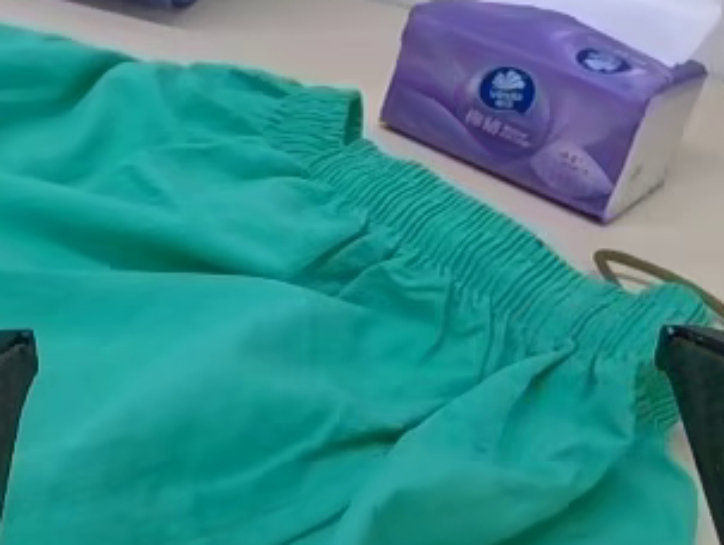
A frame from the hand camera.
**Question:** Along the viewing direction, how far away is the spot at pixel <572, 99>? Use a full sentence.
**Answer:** From the lens, the spot at pixel <572, 99> is about 42.5 centimetres away.

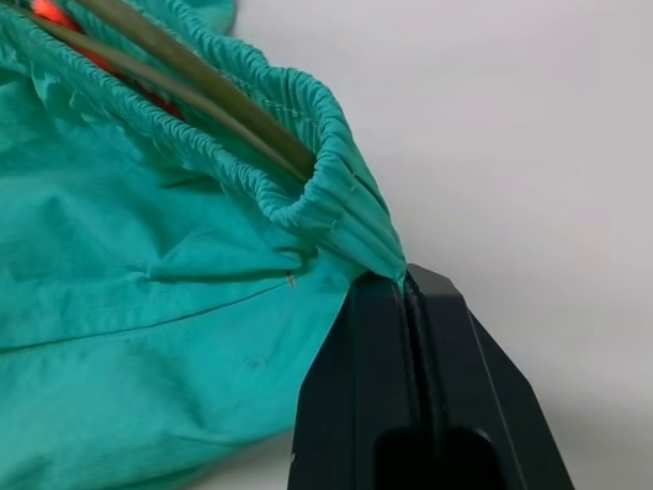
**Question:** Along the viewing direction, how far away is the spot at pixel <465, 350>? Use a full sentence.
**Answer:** From the lens, the spot at pixel <465, 350> is about 6.6 centimetres away.

